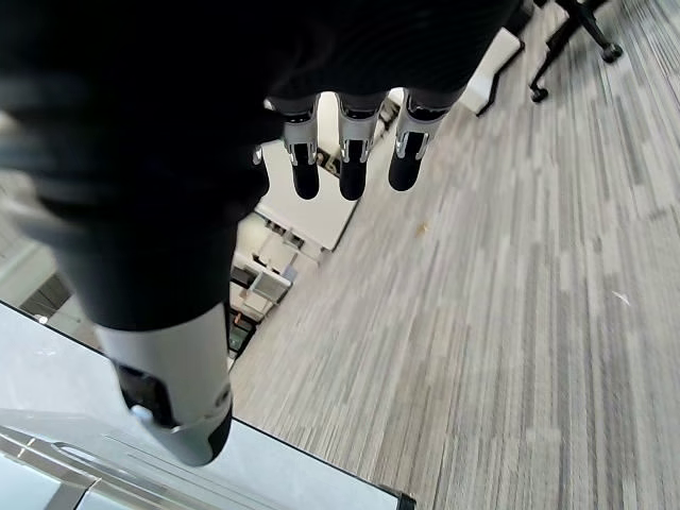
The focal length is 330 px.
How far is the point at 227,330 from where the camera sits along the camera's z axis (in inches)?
3.40

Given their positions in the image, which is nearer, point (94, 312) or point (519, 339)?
point (94, 312)

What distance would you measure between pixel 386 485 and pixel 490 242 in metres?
0.812

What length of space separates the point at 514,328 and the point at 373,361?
26.88 inches

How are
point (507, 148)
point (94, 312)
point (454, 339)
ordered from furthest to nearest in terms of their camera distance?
point (507, 148)
point (454, 339)
point (94, 312)

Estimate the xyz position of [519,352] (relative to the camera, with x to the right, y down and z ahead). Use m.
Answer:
(0.451, 0.191, 0.765)

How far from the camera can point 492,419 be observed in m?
0.731

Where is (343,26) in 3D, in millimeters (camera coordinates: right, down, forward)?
(4, -47, 65)

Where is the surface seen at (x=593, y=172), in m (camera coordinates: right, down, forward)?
(0.708, -0.252, 0.868)

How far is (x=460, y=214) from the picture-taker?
56.31 inches

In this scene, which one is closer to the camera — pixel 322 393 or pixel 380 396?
pixel 380 396

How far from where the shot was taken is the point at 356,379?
144.8cm

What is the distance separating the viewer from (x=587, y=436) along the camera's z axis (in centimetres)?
54.4

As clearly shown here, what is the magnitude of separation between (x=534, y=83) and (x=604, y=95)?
16.64 inches

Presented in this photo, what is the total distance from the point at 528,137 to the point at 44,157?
153.7cm

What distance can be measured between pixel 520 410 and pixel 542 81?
1.397 meters

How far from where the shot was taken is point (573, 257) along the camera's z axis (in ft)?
2.549

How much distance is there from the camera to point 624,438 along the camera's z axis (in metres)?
0.495

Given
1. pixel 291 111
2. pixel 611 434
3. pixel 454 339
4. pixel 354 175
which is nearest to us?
pixel 291 111

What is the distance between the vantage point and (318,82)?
0.083 m

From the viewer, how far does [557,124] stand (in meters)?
1.127

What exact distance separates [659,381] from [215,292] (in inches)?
27.55

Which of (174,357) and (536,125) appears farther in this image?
(536,125)
